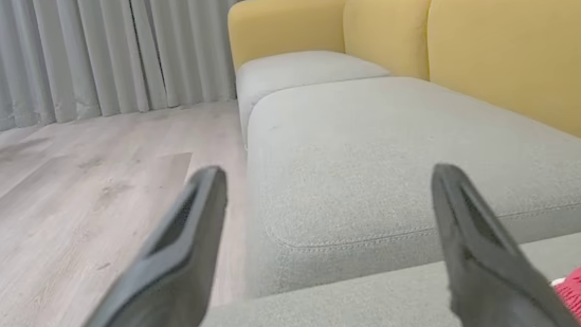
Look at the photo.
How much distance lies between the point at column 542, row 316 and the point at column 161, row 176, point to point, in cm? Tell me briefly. It's about 210.0 cm.
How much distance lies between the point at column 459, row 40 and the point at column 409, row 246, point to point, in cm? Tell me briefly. It's about 96.0 cm.
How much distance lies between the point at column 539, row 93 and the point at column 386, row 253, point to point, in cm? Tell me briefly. It's about 63.8 cm.
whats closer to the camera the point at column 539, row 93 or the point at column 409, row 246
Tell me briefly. The nearer one is the point at column 409, row 246.
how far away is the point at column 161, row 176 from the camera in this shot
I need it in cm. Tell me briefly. The point at column 161, row 176 sits about 209.8 cm away.
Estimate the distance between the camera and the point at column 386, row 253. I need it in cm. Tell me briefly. 60.0 cm or so.
